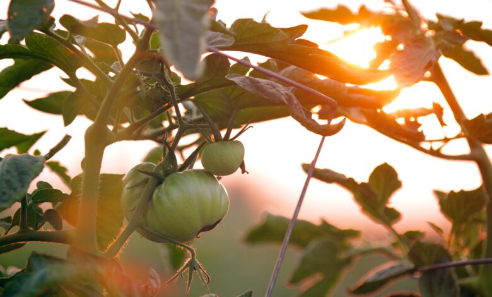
The longest side of the unripe tomato fruit at (178, 201) is approximately 7.3 cm.
From where the picture was taken, the green leaf at (298, 52) is about 51.6 cm away.
The backlit leaf at (287, 100) has a depth from the camera of 50.1 cm.
